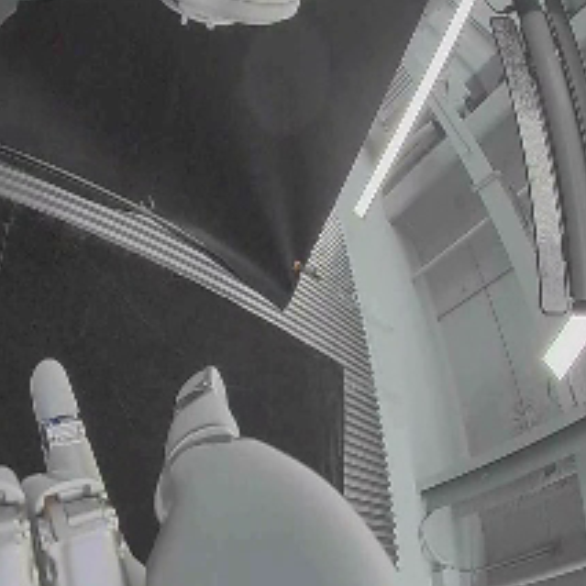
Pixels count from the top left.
Prompt: How far is the spot at <430, 317> from where the picture was taken (m)?
Response: 2.725 metres

Prompt: How far is the spot at <427, 284> from where the picture was taken (m)?
Response: 2.860 metres

Prompt: How far is the spot at <246, 130> from where the picture was taken (m)?
Response: 1.101 metres

Prompt: How far is the spot at <226, 290> from where the picture was taken (m)?
Response: 1.192 metres

Prompt: How far is the spot at <480, 246> from where the picture was taken (m)?
Response: 2.616 metres

